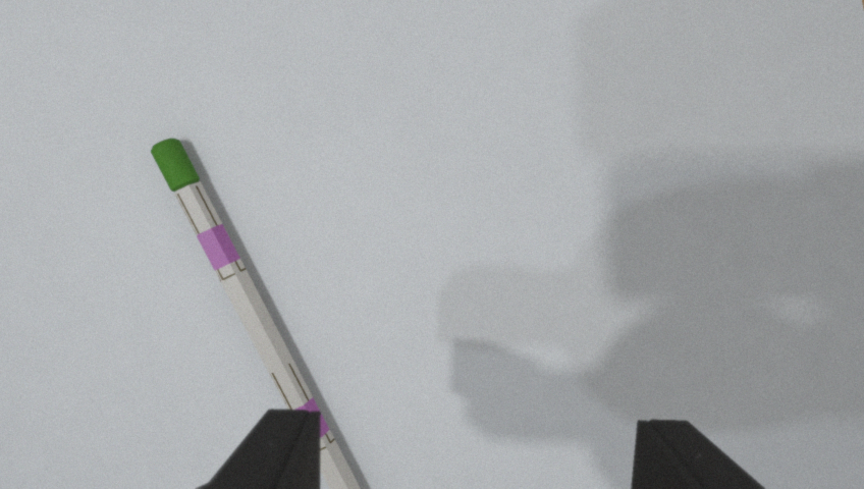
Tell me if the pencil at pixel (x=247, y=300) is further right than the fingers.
No
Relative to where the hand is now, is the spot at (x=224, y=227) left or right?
Left, that's it.
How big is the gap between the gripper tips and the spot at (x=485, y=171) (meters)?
Approximately 0.087 m.
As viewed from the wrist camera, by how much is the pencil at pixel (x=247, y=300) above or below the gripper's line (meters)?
0.010 m up in the wrist view.
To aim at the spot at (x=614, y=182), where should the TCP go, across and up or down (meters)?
Needs 0.044 m right and 0.041 m up to point at the spot at (x=614, y=182).
